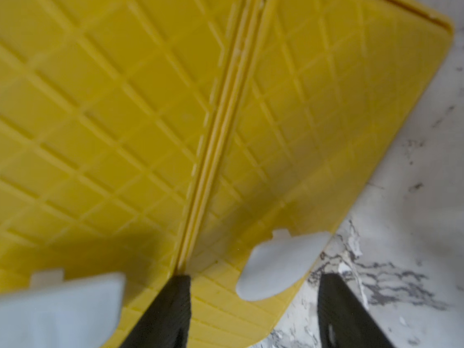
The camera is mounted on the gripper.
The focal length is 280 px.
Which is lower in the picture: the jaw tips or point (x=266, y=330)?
In the picture, point (x=266, y=330) appears lower than the jaw tips.
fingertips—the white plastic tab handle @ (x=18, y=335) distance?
About 63 mm from the white plastic tab handle @ (x=18, y=335).
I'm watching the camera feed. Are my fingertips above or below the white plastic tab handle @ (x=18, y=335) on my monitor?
In the photo, the fingertips are above the white plastic tab handle @ (x=18, y=335).
